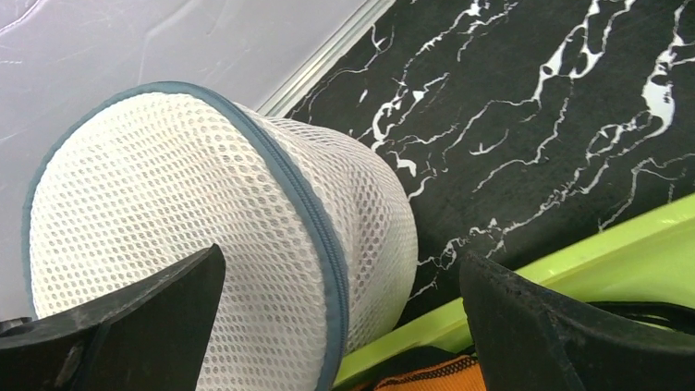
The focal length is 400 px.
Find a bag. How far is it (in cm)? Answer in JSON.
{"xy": [191, 227], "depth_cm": 15.6}
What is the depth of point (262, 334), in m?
0.151
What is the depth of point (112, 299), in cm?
9.7
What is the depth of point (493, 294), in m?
0.115
